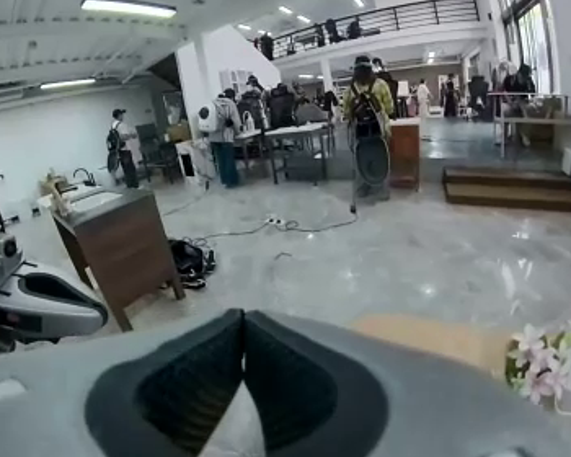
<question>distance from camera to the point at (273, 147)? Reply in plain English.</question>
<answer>The point at (273, 147) is at a depth of 376.8 cm.</answer>
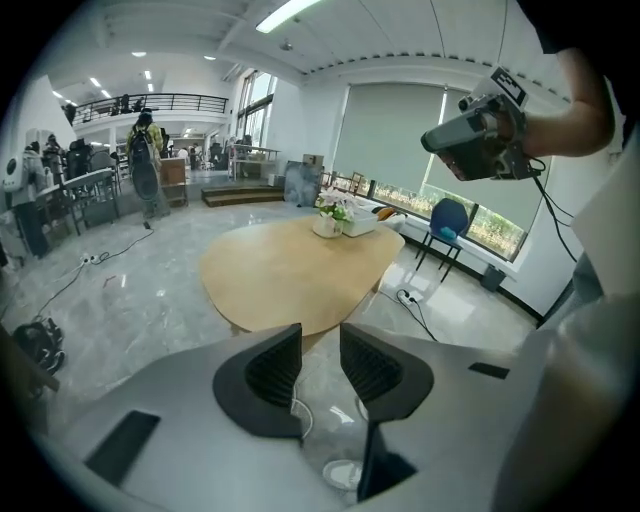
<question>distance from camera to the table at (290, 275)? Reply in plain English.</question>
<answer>The table at (290, 275) is at a depth of 38.4 cm.</answer>
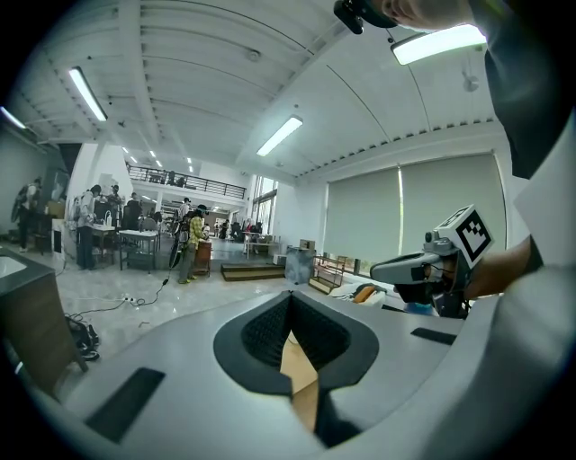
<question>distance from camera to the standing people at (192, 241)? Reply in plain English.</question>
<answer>The standing people at (192, 241) is at a depth of 210.4 cm.</answer>
